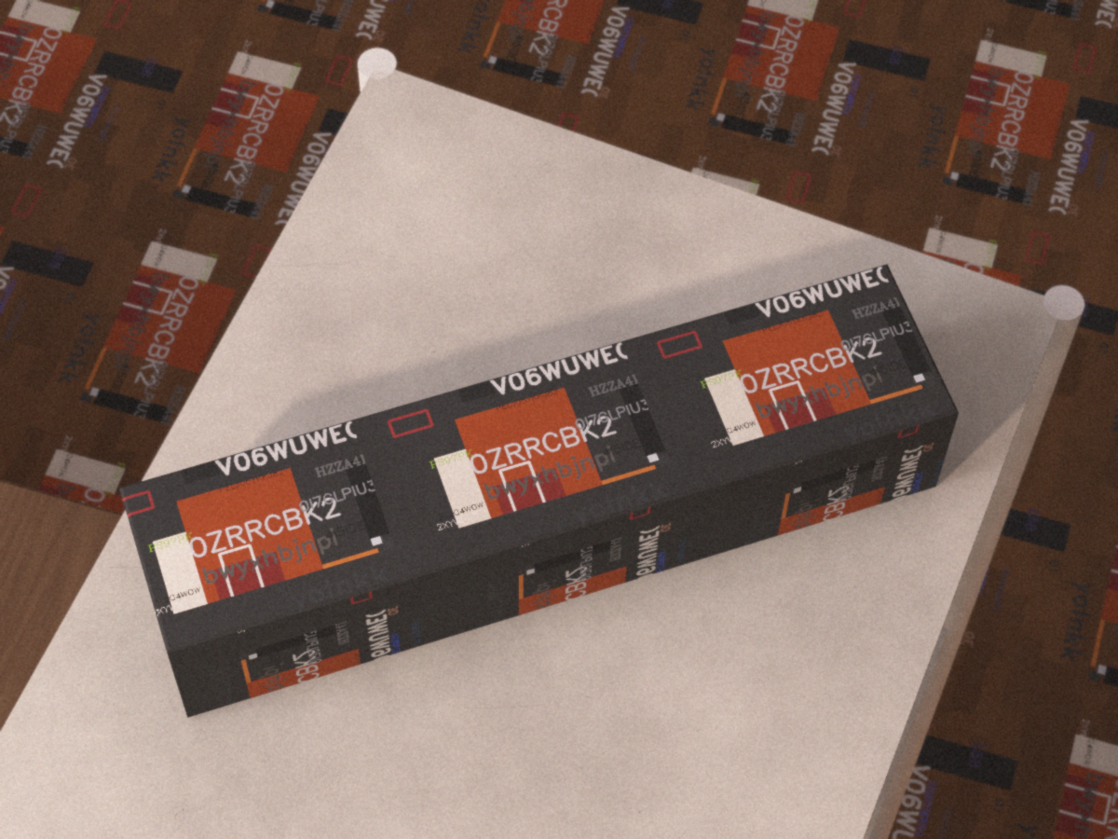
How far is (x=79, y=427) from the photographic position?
185.3 centimetres

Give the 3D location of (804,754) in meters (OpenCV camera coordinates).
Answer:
(0.059, 0.080, 0.599)

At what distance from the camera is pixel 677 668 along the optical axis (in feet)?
2.000

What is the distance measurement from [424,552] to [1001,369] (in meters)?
0.169

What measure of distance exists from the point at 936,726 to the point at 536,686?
1.179 meters

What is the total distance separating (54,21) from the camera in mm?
2035

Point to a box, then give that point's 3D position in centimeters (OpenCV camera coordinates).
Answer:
(538, 487), at (-0.5, 1.6, 58.8)

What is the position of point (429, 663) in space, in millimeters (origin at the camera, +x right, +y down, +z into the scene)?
(-31, 59, 610)

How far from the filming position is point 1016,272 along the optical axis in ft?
6.322

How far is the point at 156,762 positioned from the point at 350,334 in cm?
12.6

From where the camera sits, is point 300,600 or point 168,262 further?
point 168,262

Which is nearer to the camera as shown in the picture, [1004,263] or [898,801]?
[898,801]

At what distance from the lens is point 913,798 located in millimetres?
1719

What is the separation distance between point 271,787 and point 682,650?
0.105m

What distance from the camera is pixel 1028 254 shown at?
1.935 m

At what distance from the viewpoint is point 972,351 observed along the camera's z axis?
0.654 meters

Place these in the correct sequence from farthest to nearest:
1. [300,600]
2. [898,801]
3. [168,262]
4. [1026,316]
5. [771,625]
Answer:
[168,262] > [898,801] > [1026,316] > [771,625] > [300,600]

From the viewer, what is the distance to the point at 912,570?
623 mm
